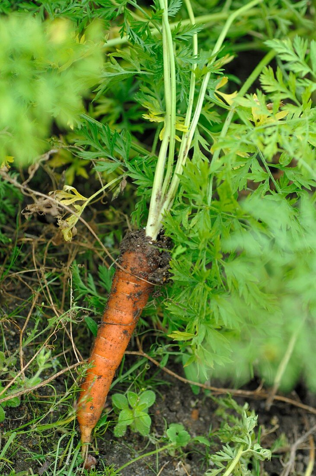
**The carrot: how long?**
Along its longest axis, the carrot measures 16.8 centimeters.

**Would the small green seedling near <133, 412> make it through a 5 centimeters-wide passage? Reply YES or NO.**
YES

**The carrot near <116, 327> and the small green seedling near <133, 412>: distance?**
From the carrot near <116, 327> to the small green seedling near <133, 412> it is 6.5 centimeters.

